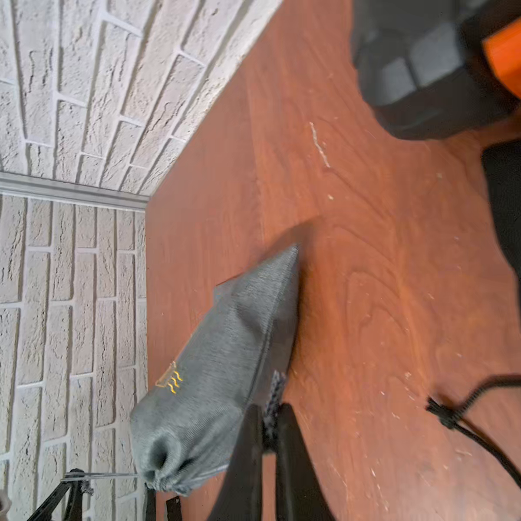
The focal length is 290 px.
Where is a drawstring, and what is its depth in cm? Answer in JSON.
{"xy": [448, 415], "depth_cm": 16.7}
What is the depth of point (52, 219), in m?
0.699
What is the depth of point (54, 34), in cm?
37.0
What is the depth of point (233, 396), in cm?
23.1
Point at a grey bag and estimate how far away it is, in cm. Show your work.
Position in the image: (185, 420)
Endpoints: (146, 482), (298, 283)
Size in the image = √((298 − 146)² + (482 − 283)²) = 250 px
Real size ≈ 21.0 cm
Depth = focal length × real size ÷ size in the image = 290 × 21.0 ÷ 250 = 24.4 cm
